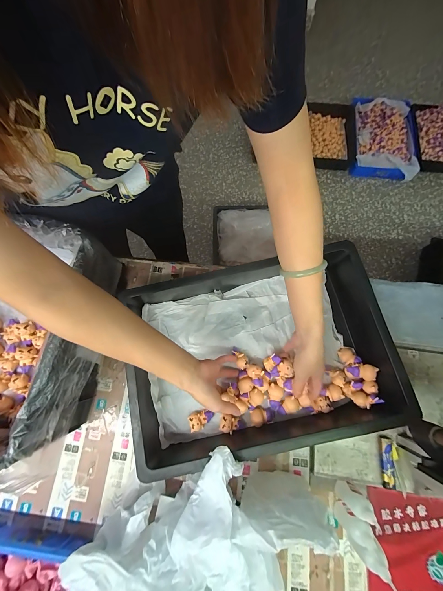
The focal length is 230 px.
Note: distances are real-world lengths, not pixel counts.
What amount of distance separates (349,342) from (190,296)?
0.341m

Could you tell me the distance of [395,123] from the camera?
61.27 inches

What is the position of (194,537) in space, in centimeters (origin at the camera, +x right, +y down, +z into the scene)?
(-3.6, 31.3, 30.3)

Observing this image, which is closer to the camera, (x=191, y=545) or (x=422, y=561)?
(x=191, y=545)

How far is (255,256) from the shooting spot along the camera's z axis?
1203 millimetres

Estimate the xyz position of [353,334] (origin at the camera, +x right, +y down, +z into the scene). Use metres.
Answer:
(0.263, 0.076, 0.467)

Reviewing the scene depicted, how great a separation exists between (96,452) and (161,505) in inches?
6.23

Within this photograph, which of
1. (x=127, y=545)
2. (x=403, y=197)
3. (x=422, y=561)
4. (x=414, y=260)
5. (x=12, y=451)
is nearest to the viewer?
(x=12, y=451)

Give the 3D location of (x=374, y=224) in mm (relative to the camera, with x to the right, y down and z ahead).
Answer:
(970, -453, 1470)

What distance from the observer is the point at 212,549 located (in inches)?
11.57

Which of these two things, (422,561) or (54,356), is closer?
(54,356)

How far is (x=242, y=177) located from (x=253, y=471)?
1.565 metres

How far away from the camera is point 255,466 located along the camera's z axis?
442 millimetres

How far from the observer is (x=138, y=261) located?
535 millimetres

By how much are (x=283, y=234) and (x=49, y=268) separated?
0.918 feet

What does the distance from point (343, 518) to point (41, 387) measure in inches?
20.41

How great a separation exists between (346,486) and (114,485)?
429 mm

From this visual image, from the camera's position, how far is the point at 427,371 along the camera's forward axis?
467 mm

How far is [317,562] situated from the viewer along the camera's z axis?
410 mm

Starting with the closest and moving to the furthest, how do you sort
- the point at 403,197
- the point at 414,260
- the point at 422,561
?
the point at 422,561 → the point at 414,260 → the point at 403,197

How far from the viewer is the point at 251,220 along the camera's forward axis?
1159 millimetres

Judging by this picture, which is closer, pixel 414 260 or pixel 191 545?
pixel 191 545

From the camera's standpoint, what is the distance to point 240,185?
1.515m
